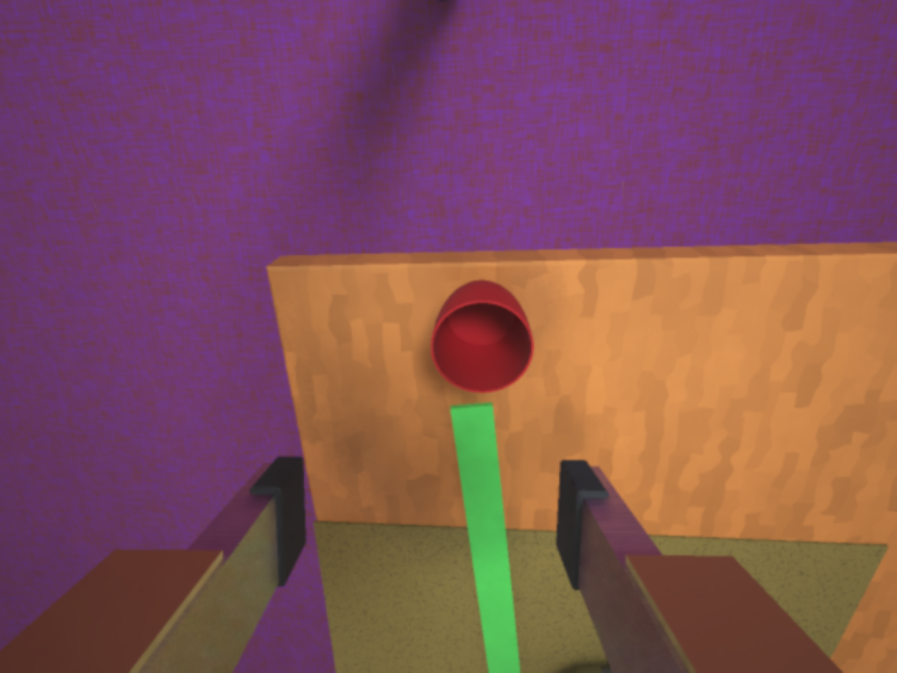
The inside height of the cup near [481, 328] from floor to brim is 4.5cm.
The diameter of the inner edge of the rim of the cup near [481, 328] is 4.9cm.
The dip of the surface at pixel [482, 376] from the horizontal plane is 87 deg.
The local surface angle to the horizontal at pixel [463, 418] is 0 deg.
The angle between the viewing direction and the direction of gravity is 25 deg.
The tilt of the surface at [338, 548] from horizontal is 0 deg.
